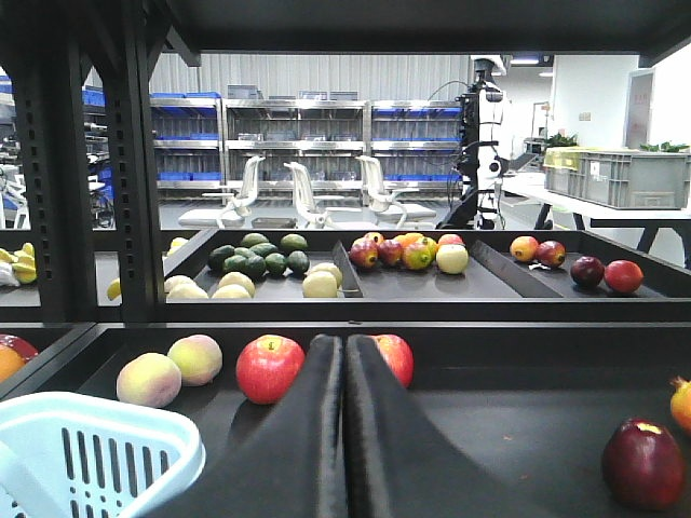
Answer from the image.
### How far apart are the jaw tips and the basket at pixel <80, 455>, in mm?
382 millimeters.

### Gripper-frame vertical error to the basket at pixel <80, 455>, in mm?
232 millimeters down.

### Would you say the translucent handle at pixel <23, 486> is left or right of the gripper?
Left.

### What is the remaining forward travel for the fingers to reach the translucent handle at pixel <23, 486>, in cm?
22.4 centimeters.

